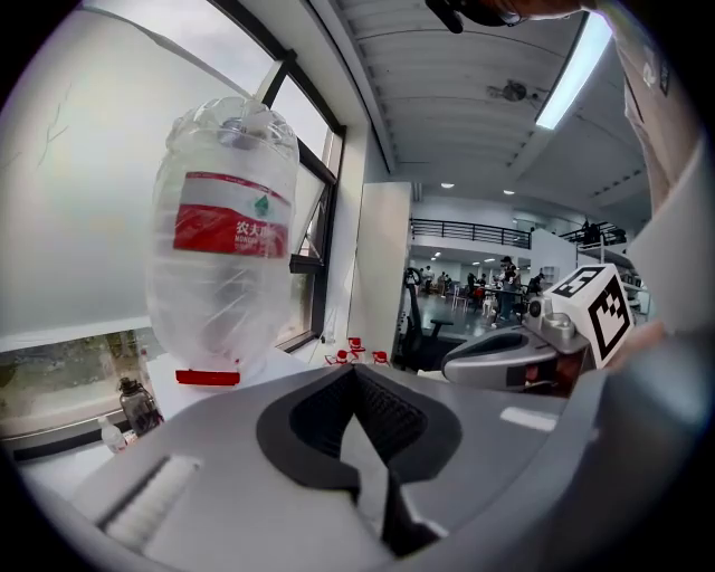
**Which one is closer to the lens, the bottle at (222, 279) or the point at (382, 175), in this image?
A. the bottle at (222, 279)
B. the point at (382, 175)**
A

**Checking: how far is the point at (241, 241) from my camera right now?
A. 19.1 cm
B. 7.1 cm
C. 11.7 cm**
A

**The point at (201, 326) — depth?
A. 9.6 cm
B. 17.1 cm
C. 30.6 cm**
B

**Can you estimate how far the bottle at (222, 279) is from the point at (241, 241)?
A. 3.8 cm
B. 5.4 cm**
B

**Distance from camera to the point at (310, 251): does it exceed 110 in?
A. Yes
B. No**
B

